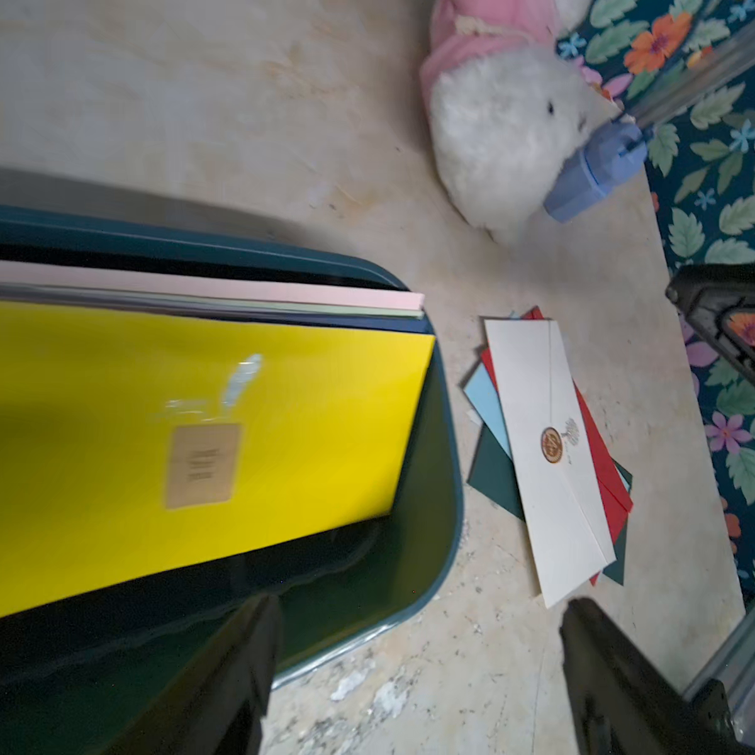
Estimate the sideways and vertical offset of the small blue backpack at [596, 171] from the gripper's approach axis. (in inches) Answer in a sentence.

Shift 6.6 inches to the right and 2.8 inches up.

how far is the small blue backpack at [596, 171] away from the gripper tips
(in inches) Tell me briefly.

My estimate: 17.2 inches.

